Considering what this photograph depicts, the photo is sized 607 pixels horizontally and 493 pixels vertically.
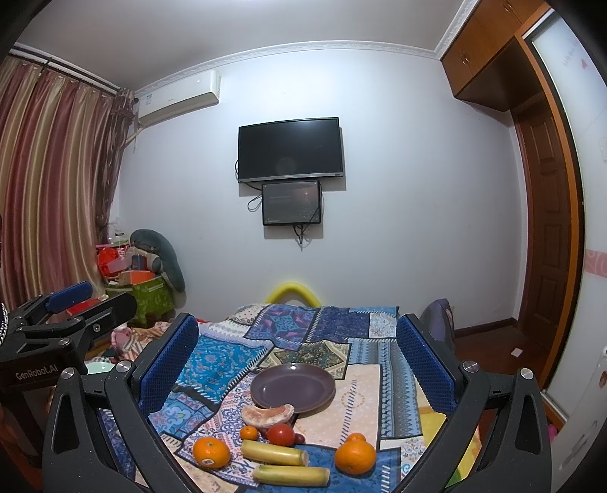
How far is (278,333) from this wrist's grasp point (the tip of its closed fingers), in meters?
0.68

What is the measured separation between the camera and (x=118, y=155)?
1606mm

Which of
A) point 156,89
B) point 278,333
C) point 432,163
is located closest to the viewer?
point 278,333

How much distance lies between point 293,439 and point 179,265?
1.65 metres

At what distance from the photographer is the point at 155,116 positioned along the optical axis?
1570 millimetres

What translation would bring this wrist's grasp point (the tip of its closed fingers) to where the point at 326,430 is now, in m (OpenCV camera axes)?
(0.055, 0.302, 0.215)

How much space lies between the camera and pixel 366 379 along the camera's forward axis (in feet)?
1.60

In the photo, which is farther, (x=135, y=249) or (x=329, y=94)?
(x=135, y=249)

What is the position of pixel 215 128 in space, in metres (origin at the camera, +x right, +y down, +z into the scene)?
(-0.642, -0.970, 1.589)

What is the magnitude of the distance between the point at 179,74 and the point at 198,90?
0.52 m

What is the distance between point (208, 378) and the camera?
48.2 centimetres

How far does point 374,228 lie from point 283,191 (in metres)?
0.65

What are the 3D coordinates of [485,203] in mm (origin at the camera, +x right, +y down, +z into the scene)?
(1486, -376, 1384)

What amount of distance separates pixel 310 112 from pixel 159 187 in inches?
53.64

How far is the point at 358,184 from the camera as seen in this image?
1510mm

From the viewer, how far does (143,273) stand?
4.735 feet

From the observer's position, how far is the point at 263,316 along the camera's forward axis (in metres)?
0.83

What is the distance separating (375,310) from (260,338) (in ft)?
1.41

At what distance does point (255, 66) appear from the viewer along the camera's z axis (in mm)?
1485

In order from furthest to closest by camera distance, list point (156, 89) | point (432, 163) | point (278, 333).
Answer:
point (156, 89), point (432, 163), point (278, 333)

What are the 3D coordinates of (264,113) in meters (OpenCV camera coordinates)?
(-0.241, -1.032, 1.530)

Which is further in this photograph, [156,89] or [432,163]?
[156,89]

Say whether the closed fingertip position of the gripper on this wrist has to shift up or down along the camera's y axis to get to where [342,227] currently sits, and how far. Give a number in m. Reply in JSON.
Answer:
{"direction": "up", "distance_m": 0.199}

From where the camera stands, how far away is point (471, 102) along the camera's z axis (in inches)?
50.41

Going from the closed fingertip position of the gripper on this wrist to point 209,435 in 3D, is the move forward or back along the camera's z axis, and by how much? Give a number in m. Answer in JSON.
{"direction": "forward", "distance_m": 0.186}

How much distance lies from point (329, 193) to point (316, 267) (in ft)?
1.69

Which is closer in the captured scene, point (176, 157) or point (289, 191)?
point (289, 191)
